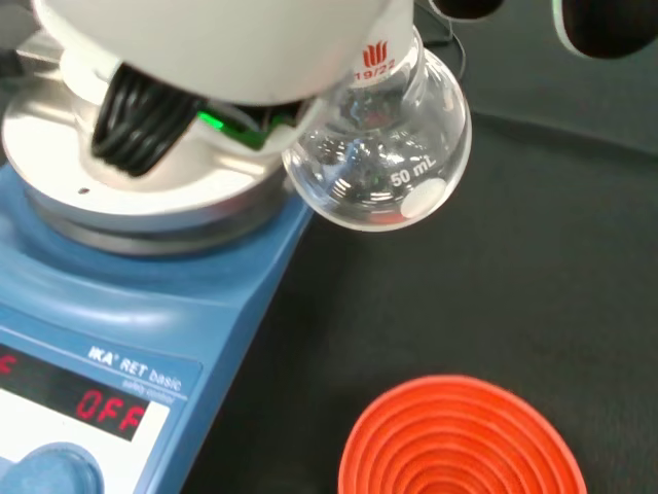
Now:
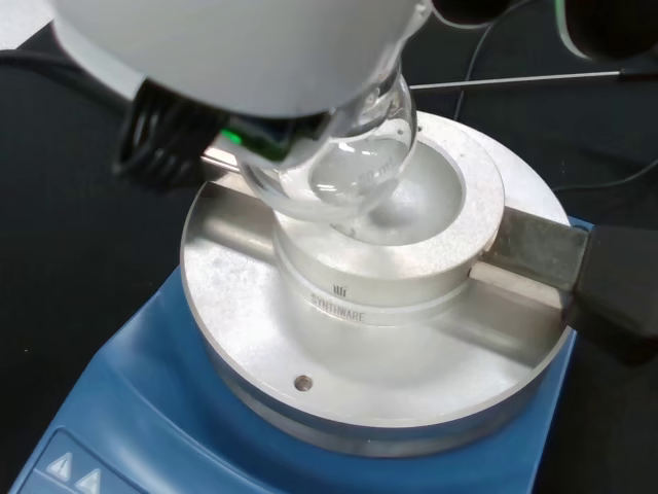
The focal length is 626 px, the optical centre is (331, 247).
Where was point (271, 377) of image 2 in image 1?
[61, 188]
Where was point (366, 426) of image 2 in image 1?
[127, 212]
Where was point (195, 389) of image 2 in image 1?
[18, 225]
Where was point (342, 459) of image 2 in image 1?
[126, 259]
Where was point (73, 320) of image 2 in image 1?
out of view
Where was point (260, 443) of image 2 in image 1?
[65, 253]
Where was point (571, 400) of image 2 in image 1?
[339, 256]
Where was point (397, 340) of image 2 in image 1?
[159, 165]
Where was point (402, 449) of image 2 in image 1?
[166, 242]
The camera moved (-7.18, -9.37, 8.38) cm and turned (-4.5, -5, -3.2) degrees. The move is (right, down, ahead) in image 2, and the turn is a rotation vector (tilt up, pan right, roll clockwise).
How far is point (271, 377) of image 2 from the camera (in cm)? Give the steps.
Match in image 1: (61, 188)
Lens distortion: small
Without the rotation = (61, 188) rotated by (4.5, 5, 3.2) degrees = (126, 127)
Parallax in y = 127 − 377 = -250 px
Pixels from centre = 127 − 247 = -120 px
Depth = (focal length × move down − pixels from centre × move ahead) / parallax = (626 × (-9.37) − (-120) × 8.38) / (-250) = (-5865.62 − (-1005.6)) / (-250) = -4860.02 / (-250) = 19.4 cm
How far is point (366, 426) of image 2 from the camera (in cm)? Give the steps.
Match in image 1: (127, 212)
Lens distortion: small
Without the rotation = (127, 212) rotated by (4.5, 5, 3.2) degrees = (188, 154)
Parallax in y = 154 − 426 = -272 px
Pixels from centre = 154 − 247 = -93 px
Depth = (focal length × move down − pixels from centre × move ahead) / parallax = (626 × (-9.37) − (-93) × 8.38) / (-272) = (-5865.62 − (-779.34)) / (-272) = -5086.28 / (-272) = 18.7 cm
